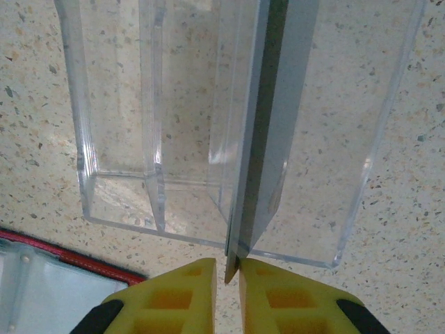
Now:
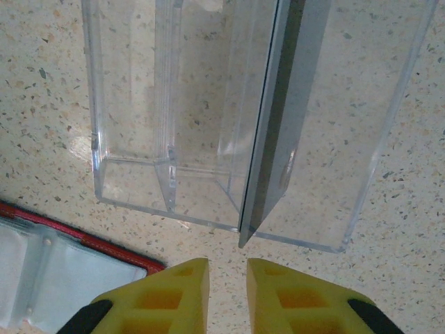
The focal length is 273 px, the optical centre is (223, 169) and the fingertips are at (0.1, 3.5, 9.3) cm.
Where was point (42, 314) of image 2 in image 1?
[26, 331]
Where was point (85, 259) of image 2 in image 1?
[65, 276]
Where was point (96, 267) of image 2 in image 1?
[77, 283]
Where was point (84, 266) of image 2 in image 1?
[65, 282]
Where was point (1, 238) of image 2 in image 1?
out of view
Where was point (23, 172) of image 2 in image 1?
out of view
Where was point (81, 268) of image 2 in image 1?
[62, 284]
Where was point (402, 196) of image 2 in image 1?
[381, 203]
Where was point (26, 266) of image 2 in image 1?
[4, 284]
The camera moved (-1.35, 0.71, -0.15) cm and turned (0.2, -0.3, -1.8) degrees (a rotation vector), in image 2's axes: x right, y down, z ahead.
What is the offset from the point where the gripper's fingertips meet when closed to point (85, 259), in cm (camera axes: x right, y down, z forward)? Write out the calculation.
Match in image 1: (65, 276)
Lens distortion: small
With the camera's turn undone = (65, 276) rotated by (-0.2, 0.3, 1.8) degrees = (63, 272)
Parallax in x = 63 - 85 = -22 px
Pixels from centre = 63 - 223 = -160 px
Depth = (focal length * move right - pixels from centre * move ahead) / parallax = (273 * (-1.35) - (-160) * (-0.15)) / (-22) = (-368.55 - 24) / (-22) = -392.55 / (-22) = 17.8 cm
Right of the camera = (x - centre x) * depth / focal length = (85 - 223) * 17.8 / 273 = -9.0 cm
Down from the camera = (y - centre y) * depth / focal length = (259 - 169) * 17.8 / 273 = 5.9 cm
Offset = (right, down, depth) - fingertips = (-9.0, 5.9, 17.8) - (0.1, 3.5, 9.3) = (-9.1, 2.4, 8.5) cm
Between the fingers? no
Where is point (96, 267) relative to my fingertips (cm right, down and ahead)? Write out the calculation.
Match in image 1: (77, 283)
Lens distortion: small
With the camera's turn undone = (77, 283) rotated by (-0.2, 0.3, 1.8) degrees = (75, 279)
Parallax in x = 75 - 96 = -21 px
Pixels from centre = 75 - 223 = -148 px
Depth = (focal length * move right - pixels from centre * move ahead) / parallax = (273 * (-1.35) - (-148) * (-0.15)) / (-21) = (-368.55 - 22.2) / (-21) = -390.75 / (-21) = 18.6 cm
Right of the camera = (x - centre x) * depth / focal length = (96 - 223) * 18.6 / 273 = -8.7 cm
Down from the camera = (y - centre y) * depth / focal length = (267 - 169) * 18.6 / 273 = 6.7 cm
Offset = (right, down, depth) - fingertips = (-8.7, 6.7, 18.6) - (0.1, 3.5, 9.3) = (-8.8, 3.2, 9.3) cm
Between the fingers? no
